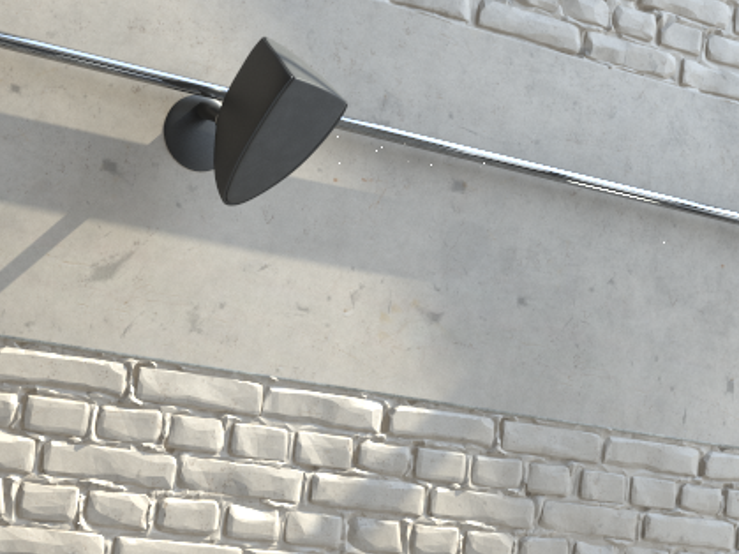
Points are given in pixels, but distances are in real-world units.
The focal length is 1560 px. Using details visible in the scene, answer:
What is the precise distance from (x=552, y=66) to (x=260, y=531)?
3.84 ft

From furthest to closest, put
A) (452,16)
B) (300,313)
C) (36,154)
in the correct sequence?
(452,16), (300,313), (36,154)

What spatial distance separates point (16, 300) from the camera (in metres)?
2.73

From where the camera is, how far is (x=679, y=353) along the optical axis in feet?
11.3

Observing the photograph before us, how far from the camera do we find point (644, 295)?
3.42 m

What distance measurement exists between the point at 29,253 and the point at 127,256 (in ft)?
0.60

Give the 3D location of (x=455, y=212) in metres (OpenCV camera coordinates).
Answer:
(0.18, -0.13, 3.19)

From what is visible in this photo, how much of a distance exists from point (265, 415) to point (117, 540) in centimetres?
37

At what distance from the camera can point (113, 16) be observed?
2.84 m

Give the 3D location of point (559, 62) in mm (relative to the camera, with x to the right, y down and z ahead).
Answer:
(407, -459, 3337)

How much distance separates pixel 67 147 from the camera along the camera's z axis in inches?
110

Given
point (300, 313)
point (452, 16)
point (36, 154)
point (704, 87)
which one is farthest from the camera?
point (704, 87)

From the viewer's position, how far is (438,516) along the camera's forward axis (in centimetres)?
313

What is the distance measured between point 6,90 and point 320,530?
3.32 feet

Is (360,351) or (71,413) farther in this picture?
(360,351)

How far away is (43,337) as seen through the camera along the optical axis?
2750 mm

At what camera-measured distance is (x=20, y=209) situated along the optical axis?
2741 mm

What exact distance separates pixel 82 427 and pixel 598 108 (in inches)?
52.6

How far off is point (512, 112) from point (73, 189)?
3.20ft

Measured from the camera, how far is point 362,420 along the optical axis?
3055 mm

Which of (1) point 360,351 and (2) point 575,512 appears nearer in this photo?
(1) point 360,351

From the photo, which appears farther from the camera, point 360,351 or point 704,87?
point 704,87

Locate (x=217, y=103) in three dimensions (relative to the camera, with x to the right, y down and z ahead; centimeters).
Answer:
(-29, -33, 293)
